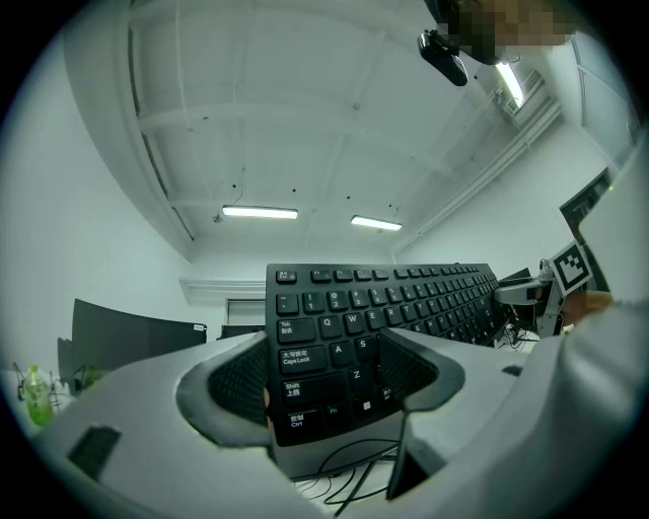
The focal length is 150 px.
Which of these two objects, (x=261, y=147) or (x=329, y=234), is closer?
(x=261, y=147)

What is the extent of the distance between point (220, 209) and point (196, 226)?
992 millimetres

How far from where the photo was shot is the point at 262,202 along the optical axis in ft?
9.014

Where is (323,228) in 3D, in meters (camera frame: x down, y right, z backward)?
(-0.724, -0.063, -3.705)

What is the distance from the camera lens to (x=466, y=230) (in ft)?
8.359

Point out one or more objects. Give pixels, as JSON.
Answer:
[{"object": "keyboard", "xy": [386, 304]}]

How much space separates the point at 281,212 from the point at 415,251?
360.4 cm

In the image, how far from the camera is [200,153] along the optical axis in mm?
1705

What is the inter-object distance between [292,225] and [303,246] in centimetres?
63.6

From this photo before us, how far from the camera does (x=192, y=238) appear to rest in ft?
10.160

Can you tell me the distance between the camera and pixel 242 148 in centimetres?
185.2

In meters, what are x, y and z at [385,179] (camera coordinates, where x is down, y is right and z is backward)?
(-1.532, 1.157, -2.705)

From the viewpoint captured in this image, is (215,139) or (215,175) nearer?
(215,139)

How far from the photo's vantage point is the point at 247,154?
6.413ft

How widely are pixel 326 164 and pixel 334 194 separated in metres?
0.684

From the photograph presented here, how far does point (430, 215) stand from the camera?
128.34 inches

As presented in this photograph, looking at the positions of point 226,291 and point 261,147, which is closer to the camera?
point 261,147

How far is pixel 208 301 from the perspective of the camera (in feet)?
9.464
